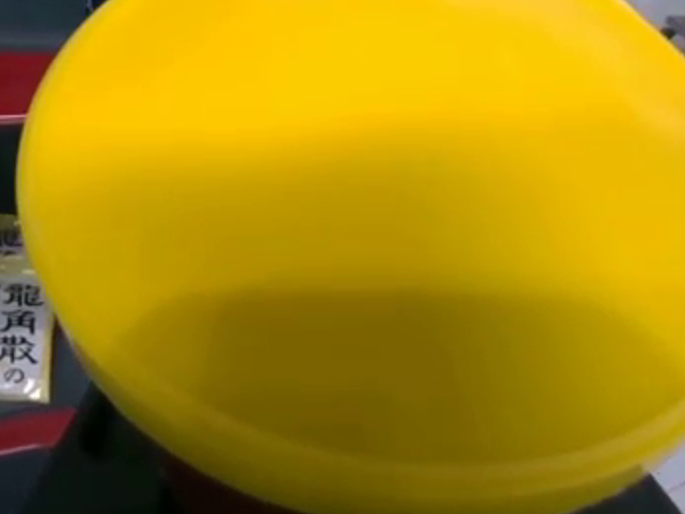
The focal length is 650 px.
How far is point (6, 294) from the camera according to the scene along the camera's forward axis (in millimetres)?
688

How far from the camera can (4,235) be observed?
748 millimetres

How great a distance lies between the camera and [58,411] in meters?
0.639

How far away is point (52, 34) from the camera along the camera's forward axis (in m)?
0.370

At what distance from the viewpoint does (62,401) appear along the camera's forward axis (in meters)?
0.644

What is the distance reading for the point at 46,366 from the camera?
0.655m
